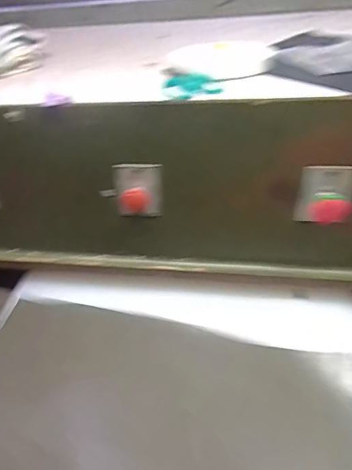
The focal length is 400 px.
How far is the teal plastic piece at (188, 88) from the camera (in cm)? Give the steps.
Edges: (162, 89), (222, 85)
Physical span ≈ 8.7 cm
Apparent span = √((222 − 162)² + (89 − 85)²) = 60 px
Depth = focal length × physical span ÷ apparent span = 400 × 8.7 ÷ 60 = 58.0 cm
